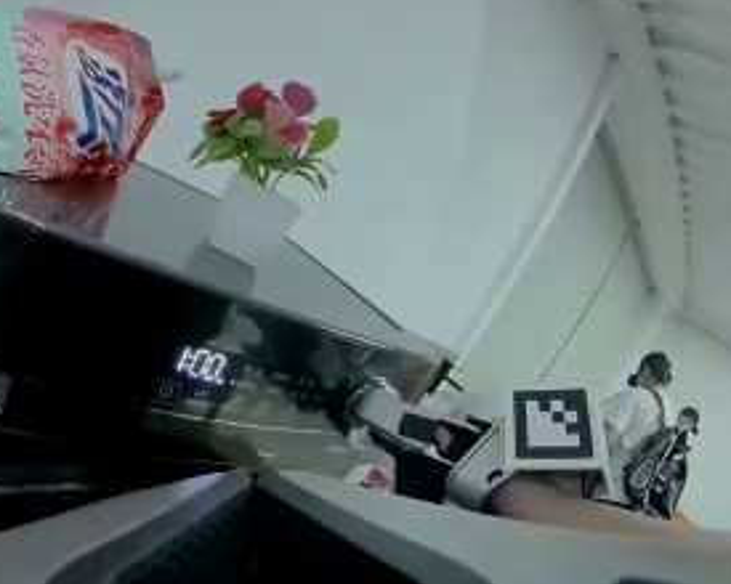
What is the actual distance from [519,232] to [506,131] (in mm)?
530

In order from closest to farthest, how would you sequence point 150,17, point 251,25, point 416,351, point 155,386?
point 155,386
point 416,351
point 150,17
point 251,25

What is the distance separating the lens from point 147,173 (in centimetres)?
51.1

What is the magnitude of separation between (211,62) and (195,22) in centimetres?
10.2

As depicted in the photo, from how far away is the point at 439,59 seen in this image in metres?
1.213

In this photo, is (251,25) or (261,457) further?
(251,25)

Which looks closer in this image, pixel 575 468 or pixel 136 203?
pixel 575 468

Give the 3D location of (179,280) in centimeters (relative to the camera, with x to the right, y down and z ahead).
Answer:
(-10.6, -0.7, 21.4)

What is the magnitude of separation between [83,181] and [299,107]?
0.197 m

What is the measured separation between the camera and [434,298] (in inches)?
68.03

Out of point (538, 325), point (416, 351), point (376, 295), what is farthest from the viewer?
point (538, 325)

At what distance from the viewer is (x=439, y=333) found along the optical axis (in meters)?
1.870

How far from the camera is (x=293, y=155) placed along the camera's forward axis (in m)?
0.321

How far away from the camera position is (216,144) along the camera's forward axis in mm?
295

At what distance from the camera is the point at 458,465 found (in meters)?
0.273

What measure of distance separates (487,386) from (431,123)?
1.986 m

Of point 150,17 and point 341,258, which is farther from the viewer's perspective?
point 341,258

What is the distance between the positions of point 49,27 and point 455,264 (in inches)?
64.12

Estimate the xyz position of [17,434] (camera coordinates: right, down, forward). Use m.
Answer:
(-0.208, 0.094, 0.179)

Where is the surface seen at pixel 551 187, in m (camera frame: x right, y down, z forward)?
(0.917, -0.493, 1.946)

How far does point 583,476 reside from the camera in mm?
257

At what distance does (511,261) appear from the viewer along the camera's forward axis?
1963 mm

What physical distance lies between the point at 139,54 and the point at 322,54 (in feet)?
2.658
